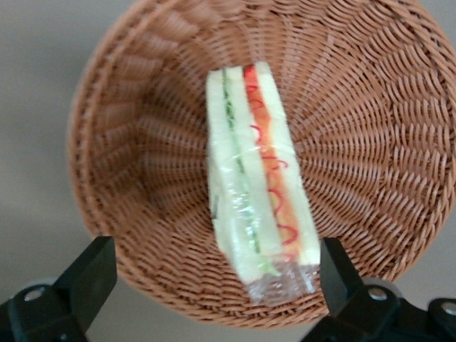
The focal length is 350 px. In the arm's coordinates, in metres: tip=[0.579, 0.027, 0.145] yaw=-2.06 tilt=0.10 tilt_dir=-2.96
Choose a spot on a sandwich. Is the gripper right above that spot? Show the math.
Sandwich: pixel (258, 181)
Where the gripper would land: (220, 199)
Gap right in the picture ≈ 0.023 m
Gap up in the picture ≈ 0.010 m
Picture right, in the arm's axes = (cos(yaw), sin(yaw)) = (cos(-2.06), sin(-2.06)) = (-0.470, -0.883)
Picture up, in the arm's axes = (-sin(yaw), cos(yaw)) = (0.883, -0.470)
Move = gap right · picture right + gap up · picture up = 0.023 · (-0.470, -0.883) + 0.010 · (0.883, -0.470) = (-0.002, -0.025) m
Target = tip + move = (0.579, 0.027) + (-0.002, -0.025) = (0.577, 0.002) m
Length of the move = √((-0.002)² + (-0.025)²) = 0.025 m
Lined up (within 0.02 m)? 0.025 ≥ 0.02, so no
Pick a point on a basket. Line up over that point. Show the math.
Basket: pixel (388, 91)
Where the gripper would land: (220, 199)
Gap right in the picture ≈ 0.141 m
Gap up in the picture ≈ 0.051 m
Picture right, in the arm's axes = (cos(yaw), sin(yaw)) = (cos(-2.06), sin(-2.06)) = (-0.470, -0.883)
Picture up, in the arm's axes = (-sin(yaw), cos(yaw)) = (0.883, -0.470)
Move = gap right · picture right + gap up · picture up = 0.141 · (-0.470, -0.883) + 0.051 · (0.883, -0.470) = (-0.021, -0.148) m
Target = tip + move = (0.579, 0.027) + (-0.021, -0.148) = (0.558, -0.121) m
Length of the move = √((-0.021)² + (-0.148)²) = 0.149 m
Lined up to begin with (within 0.02 m)? 0.149 ≥ 0.02, so no
